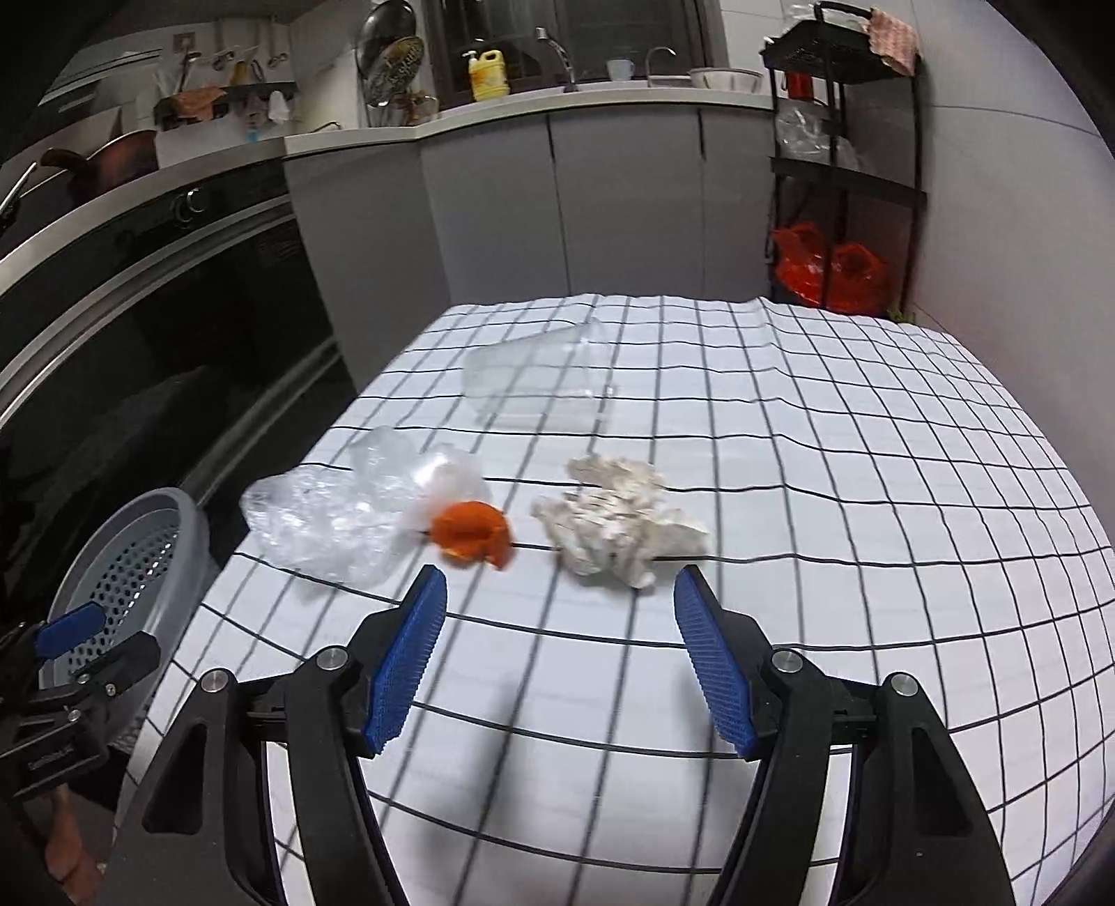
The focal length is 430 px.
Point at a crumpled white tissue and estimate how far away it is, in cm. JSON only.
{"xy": [617, 527], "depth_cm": 17.0}
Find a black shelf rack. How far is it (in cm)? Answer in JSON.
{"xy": [844, 161], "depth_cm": 44.6}
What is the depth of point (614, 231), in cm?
93.4
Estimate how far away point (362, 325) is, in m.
0.783
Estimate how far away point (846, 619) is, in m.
0.156
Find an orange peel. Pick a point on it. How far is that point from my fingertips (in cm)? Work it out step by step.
Where the fingertips would meet: at (564, 593), depth ~ 12.9 cm
Orange peel: at (471, 534), depth ~ 20.7 cm
Forward = object depth - fingertip depth = 20.7 - 12.9 = 7.8 cm
Right of the fingertips ~ -4.5 cm
Down from the fingertips ~ -0.8 cm
Total distance = sqrt(forward**2 + right**2 + down**2) = sqrt(7.8**2 + (-4.5)**2 + (-0.8)**2) = 9.0 cm
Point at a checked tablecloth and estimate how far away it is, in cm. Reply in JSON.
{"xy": [837, 488], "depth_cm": 21.6}
